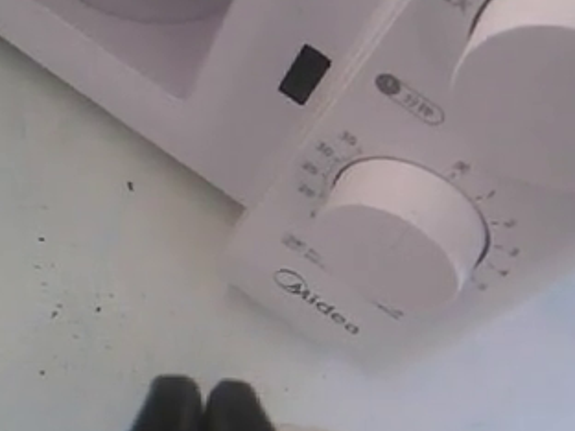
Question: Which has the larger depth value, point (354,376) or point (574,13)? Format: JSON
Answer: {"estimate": "point (354,376)"}

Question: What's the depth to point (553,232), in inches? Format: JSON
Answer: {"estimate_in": 9.7}

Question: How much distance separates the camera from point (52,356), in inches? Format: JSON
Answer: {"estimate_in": 13.4}

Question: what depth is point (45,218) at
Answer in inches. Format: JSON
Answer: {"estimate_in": 14.5}

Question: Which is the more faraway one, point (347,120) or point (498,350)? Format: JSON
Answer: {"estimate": "point (498,350)"}

